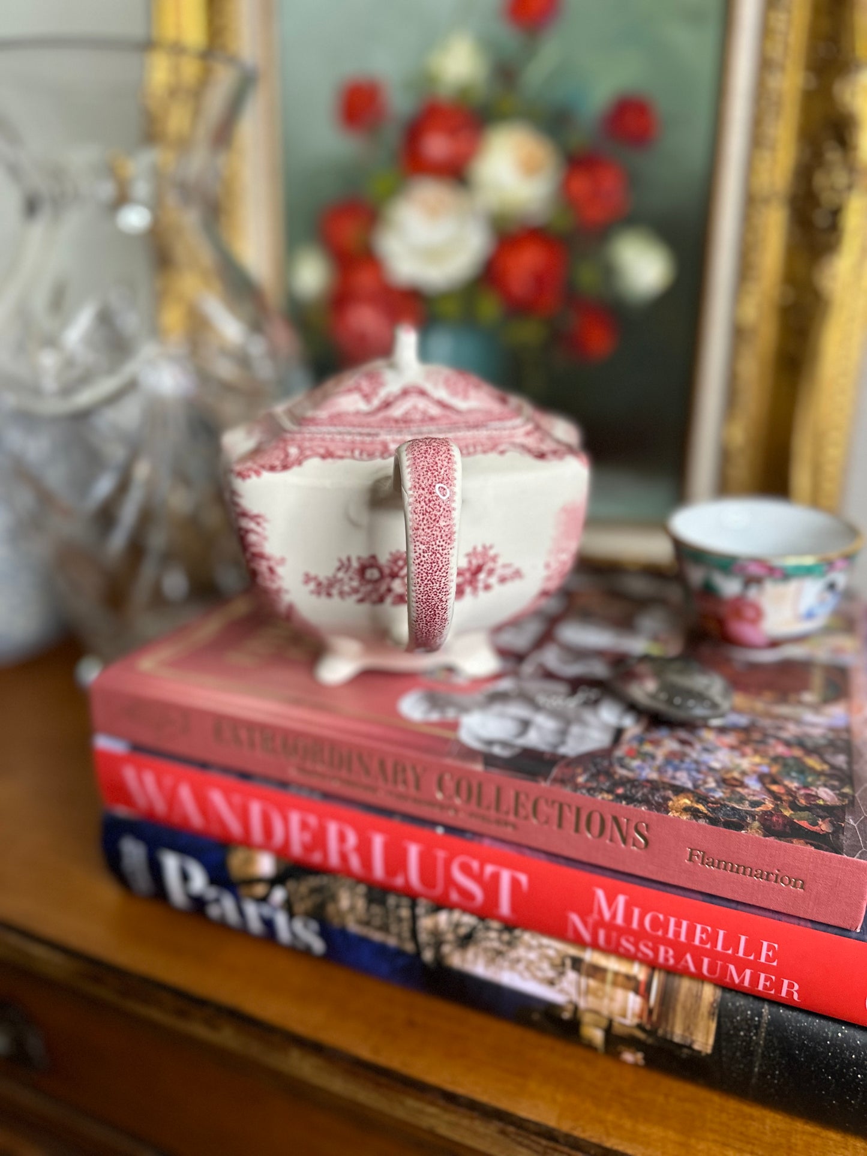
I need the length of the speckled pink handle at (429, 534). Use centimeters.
roughly 7 cm
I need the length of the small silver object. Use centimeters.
roughly 5 cm
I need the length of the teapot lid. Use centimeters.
roughly 13 cm
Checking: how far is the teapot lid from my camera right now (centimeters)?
roughly 48 cm
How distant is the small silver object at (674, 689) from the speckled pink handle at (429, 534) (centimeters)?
roughly 13 cm
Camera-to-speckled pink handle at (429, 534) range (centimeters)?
roughly 42 cm
